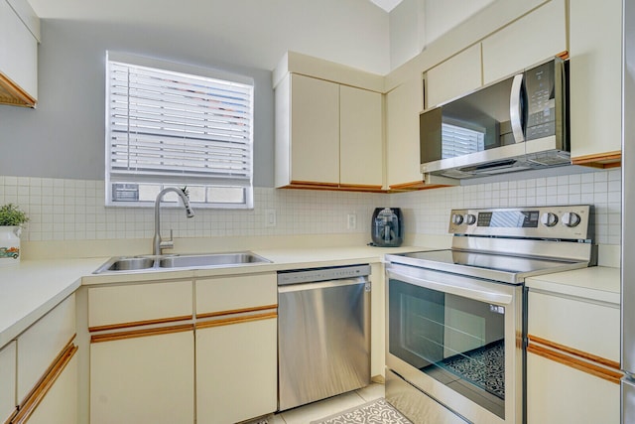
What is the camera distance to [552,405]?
3.68 feet

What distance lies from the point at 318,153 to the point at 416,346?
1281 millimetres

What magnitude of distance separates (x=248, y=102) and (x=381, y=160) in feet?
3.41

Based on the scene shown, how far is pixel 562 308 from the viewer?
1099 mm

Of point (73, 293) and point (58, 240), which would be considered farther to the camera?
point (58, 240)

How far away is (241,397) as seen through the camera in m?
1.55

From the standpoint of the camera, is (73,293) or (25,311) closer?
(25,311)

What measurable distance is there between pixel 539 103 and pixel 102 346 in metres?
2.08

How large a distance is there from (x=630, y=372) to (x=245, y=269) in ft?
4.39

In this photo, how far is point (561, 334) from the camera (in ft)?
3.60

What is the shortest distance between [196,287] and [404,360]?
1.15 m

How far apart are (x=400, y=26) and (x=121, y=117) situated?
2.26m

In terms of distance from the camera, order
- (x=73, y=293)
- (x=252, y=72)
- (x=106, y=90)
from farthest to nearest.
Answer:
(x=252, y=72) → (x=106, y=90) → (x=73, y=293)

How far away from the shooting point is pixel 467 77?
1.74 m

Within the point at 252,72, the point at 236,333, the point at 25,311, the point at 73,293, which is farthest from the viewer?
the point at 252,72

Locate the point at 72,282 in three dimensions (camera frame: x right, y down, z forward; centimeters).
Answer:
(-90, 26, 118)

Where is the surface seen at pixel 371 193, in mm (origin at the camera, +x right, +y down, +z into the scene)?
(448, -156, 2648)

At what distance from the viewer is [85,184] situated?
1825 mm

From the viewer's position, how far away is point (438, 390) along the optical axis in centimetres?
151

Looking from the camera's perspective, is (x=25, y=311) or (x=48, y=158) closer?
(x=25, y=311)

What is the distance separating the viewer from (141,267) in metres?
1.84

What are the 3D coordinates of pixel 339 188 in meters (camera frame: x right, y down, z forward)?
(0.16, -0.17, 2.23)

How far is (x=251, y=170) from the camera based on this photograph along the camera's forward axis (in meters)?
2.26
